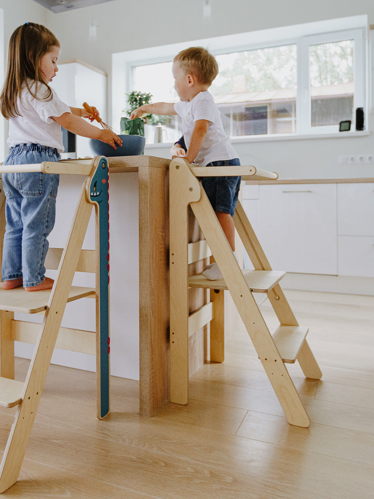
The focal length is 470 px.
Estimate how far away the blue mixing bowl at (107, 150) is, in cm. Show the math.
Endpoints: (90, 147), (145, 144)
Physical size ≈ 18.6 cm
Size in the image = √((145 − 90)² + (147 − 144)²) = 55 px
Depth = focal length × physical size / size in the image = 470 × 18.6 / 55 = 158.9 cm
